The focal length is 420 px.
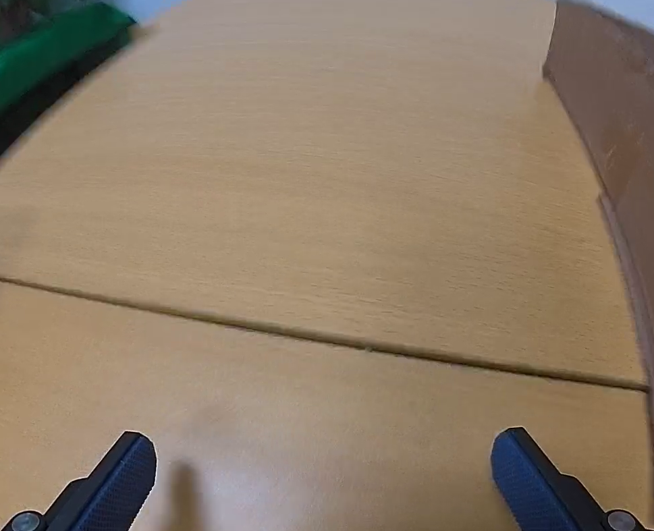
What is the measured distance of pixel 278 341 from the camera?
0.15 metres

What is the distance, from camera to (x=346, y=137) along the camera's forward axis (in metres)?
0.23

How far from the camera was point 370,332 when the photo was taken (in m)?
0.15

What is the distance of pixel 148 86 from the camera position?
0.29 m

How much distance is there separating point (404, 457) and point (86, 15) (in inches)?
41.11

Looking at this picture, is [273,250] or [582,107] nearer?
[273,250]

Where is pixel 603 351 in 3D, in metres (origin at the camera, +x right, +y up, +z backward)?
(0.112, -0.032, -0.137)

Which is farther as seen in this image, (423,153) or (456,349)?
(423,153)

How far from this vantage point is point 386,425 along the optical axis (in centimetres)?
12.5

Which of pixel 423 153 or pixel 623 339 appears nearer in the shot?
pixel 623 339

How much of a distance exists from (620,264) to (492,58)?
0.24m

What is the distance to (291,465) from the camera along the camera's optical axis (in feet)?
0.39

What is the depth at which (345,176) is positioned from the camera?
203 millimetres

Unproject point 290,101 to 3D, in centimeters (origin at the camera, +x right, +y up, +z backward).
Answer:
(-2.3, 10.8, -25.6)

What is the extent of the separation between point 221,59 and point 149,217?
20.0 cm

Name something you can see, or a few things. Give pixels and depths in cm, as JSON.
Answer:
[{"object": "wooden desk", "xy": [268, 169], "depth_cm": 20.8}]

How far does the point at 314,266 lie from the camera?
0.17 m
